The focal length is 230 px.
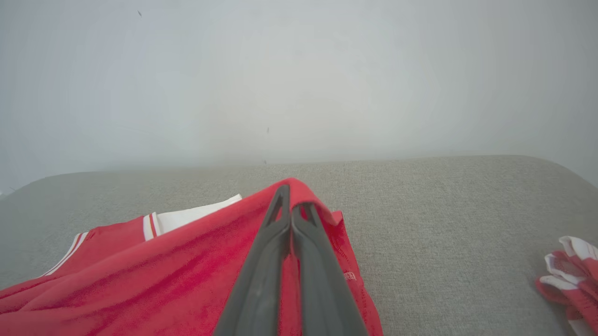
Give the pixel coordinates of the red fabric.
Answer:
(163, 280)

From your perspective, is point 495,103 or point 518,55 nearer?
point 518,55

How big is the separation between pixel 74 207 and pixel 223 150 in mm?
295

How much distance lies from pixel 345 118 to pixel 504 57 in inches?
11.08

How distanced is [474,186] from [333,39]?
1.039 feet

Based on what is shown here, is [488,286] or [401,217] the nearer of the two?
[488,286]

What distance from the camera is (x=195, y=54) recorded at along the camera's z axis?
422mm

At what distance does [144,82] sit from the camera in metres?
0.466

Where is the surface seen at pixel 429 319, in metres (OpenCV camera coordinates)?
(0.104, 0.109, 0.178)

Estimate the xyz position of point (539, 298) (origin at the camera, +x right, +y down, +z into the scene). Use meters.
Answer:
(0.201, 0.095, 0.176)

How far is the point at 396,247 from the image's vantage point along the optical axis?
0.230 m

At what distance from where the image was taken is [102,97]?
0.497 metres

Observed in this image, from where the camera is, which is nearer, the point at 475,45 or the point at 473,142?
the point at 475,45

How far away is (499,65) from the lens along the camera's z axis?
0.372m

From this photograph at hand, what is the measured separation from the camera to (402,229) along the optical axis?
0.807 feet

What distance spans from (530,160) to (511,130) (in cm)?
13.9

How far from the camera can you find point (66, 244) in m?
0.288

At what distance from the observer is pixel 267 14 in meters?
0.372
